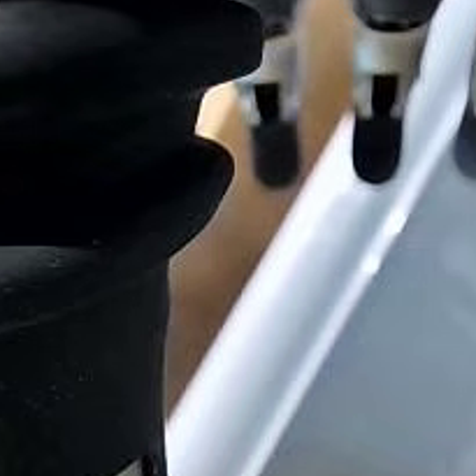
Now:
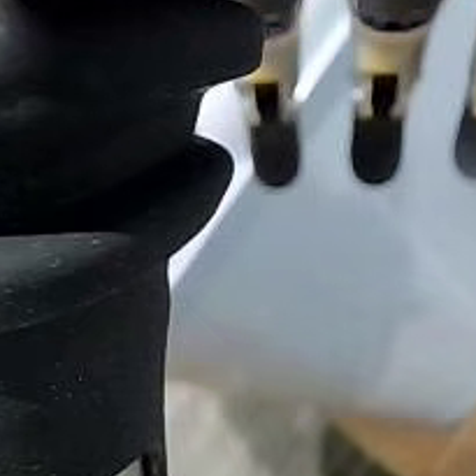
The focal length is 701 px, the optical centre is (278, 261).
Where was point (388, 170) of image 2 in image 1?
on the gripper
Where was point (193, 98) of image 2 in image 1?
on the gripper
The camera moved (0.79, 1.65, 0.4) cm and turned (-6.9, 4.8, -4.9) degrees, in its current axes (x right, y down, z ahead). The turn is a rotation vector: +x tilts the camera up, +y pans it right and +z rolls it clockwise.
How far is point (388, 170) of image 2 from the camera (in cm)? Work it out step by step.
Same point in image 1: it moves with the camera, so can't triangulate
Depth ≈ 19.5 cm
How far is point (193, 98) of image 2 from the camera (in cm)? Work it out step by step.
Same point in image 1: it moves with the camera, so can't triangulate
Depth ≈ 6.7 cm
